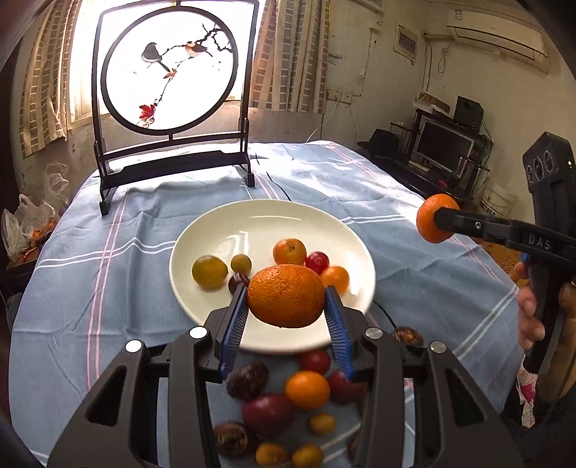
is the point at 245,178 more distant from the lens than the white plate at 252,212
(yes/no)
Yes

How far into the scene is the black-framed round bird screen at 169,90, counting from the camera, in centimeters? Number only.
33.7

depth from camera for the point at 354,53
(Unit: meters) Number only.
0.996

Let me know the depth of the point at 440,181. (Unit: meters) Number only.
0.968

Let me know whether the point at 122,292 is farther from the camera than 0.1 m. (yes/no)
Yes

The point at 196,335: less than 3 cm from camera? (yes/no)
No

